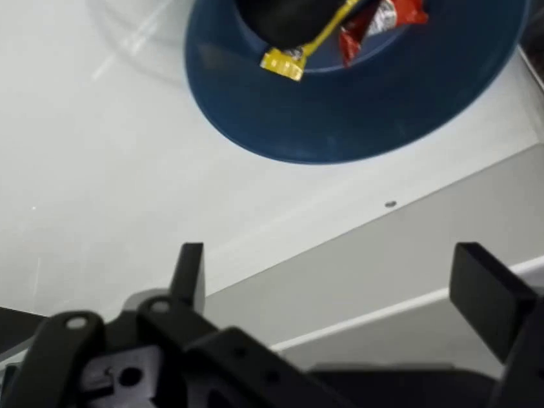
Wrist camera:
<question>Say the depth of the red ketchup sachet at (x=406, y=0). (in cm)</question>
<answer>Somewhere near 27.1 centimetres.</answer>
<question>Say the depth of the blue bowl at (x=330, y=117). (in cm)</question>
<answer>Somewhere near 31.8 centimetres.</answer>
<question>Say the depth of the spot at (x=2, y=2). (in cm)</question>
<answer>Somewhere near 27.1 centimetres.</answer>
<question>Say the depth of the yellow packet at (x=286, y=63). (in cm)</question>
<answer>Somewhere near 30.0 centimetres.</answer>
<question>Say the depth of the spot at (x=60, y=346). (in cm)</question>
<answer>Somewhere near 9.8 centimetres.</answer>
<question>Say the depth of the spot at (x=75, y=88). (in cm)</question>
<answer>Somewhere near 33.3 centimetres.</answer>
